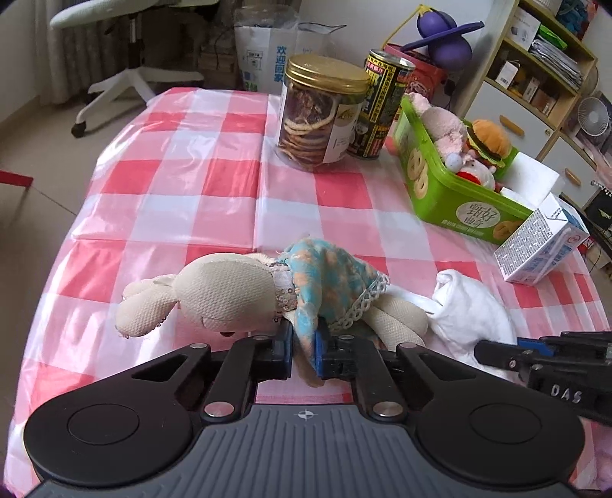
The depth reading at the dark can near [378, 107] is 27.3cm.
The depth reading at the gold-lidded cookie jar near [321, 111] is 23.7cm.
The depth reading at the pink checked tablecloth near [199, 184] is 25.2cm.
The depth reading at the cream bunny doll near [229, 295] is 13.0cm.
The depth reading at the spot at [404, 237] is 26.2cm.
